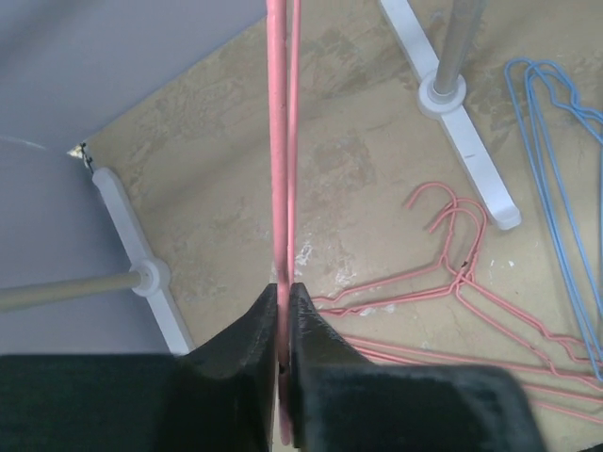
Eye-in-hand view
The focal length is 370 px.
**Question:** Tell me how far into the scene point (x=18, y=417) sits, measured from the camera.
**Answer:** 3.0 cm

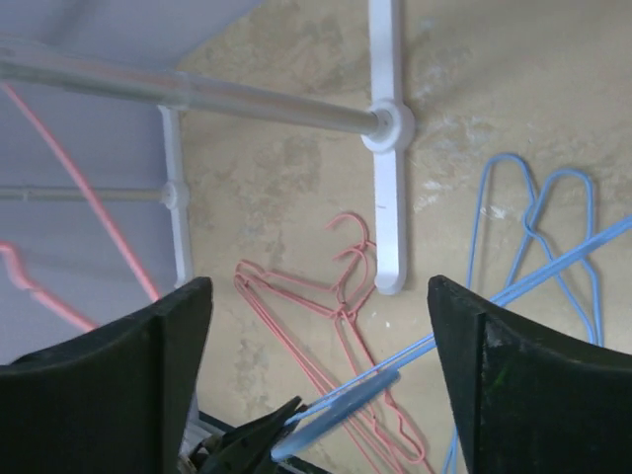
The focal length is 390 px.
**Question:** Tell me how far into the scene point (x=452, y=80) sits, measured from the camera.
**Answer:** 39.5 cm

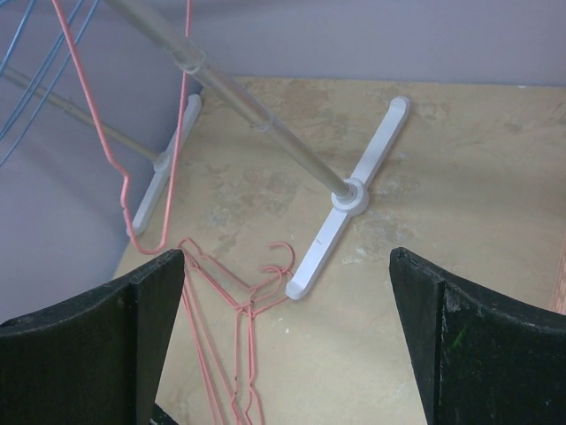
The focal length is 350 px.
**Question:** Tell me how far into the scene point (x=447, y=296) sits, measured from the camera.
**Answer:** 9.6 cm

